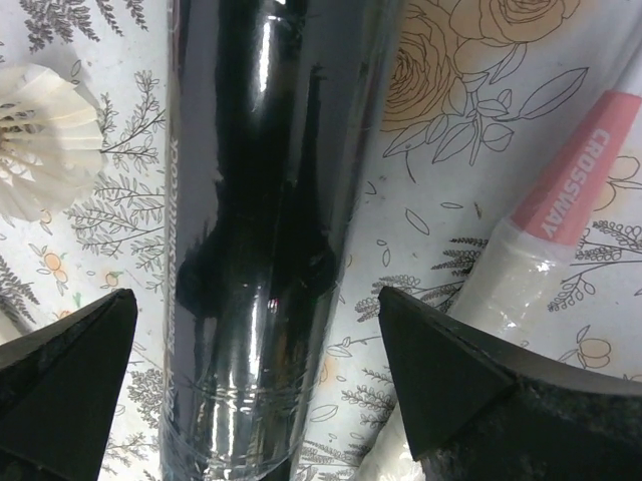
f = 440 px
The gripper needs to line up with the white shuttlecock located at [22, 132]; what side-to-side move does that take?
Left by 112 mm.

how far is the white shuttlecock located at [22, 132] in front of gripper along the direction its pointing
About 91 mm.

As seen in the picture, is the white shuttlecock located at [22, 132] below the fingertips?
No.

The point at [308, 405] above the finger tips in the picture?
No.

